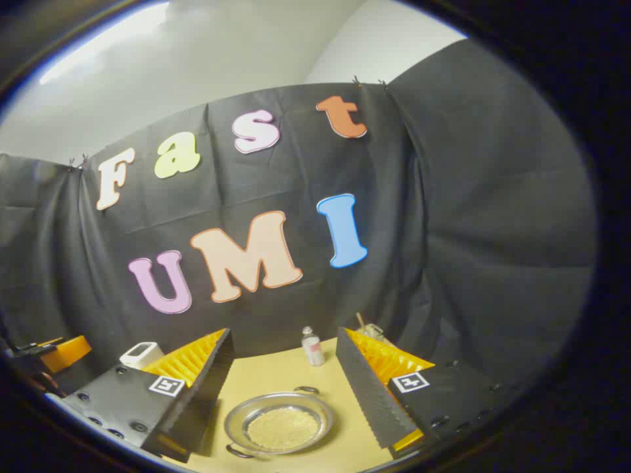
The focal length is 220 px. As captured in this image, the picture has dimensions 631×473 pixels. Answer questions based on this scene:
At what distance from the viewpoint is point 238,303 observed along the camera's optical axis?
2.396 ft

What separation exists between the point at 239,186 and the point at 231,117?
36.3 centimetres

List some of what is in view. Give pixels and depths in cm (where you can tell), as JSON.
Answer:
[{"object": "small bottle", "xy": [313, 347], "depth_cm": 62.0}, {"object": "round metal pot", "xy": [279, 423]}, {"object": "wooden table", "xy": [284, 374], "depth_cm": 60.2}]

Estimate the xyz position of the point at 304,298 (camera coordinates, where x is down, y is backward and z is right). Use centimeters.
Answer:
(27.3, -78.4, -3.7)

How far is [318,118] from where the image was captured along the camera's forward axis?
29.77 inches

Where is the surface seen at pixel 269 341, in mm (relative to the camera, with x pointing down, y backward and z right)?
(500, -765, -180)

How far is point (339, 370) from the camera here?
22.84 inches

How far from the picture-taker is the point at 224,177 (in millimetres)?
696

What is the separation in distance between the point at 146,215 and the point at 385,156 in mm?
1021

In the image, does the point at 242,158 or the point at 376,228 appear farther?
the point at 376,228

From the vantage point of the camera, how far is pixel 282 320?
0.771 m

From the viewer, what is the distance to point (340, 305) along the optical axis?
32.25 inches

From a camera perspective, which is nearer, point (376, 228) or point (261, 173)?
point (261, 173)

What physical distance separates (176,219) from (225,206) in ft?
0.677

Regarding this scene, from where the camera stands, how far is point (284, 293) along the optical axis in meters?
0.766

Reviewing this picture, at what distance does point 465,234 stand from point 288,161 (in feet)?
2.447

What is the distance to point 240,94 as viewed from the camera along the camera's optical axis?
2.266 ft
